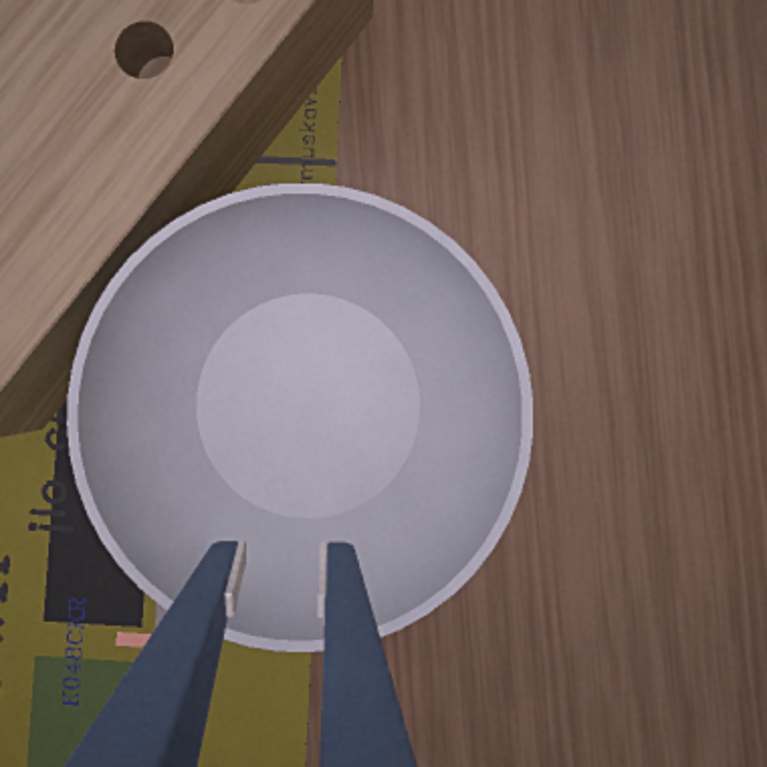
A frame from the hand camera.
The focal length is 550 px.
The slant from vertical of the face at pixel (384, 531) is 39°.
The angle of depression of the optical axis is 86°.
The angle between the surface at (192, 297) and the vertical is 36°.
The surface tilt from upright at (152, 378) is 36°.
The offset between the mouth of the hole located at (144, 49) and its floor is 1.5 centimetres.
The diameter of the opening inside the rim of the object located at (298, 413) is 10.6 centimetres.
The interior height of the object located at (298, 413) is 3.3 centimetres.
